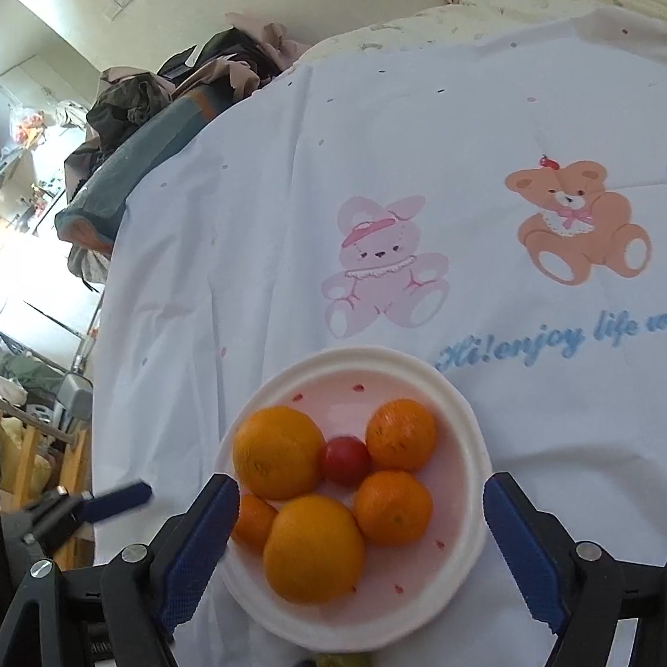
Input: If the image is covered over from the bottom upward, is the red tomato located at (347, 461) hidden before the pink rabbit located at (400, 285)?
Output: yes
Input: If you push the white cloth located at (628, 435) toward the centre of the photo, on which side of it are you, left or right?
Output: right
